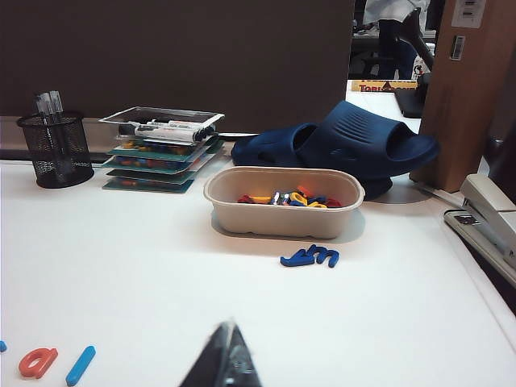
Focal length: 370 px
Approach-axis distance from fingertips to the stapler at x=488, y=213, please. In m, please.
About 0.267 m
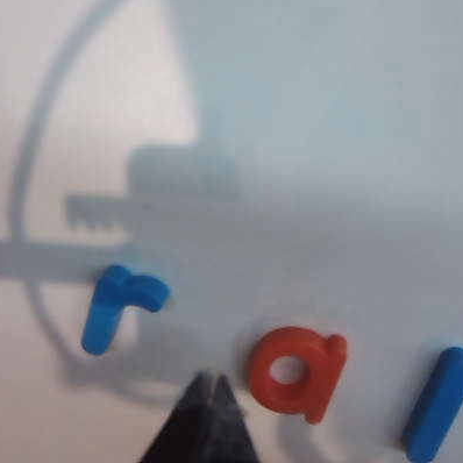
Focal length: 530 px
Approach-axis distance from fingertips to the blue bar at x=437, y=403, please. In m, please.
About 0.018 m
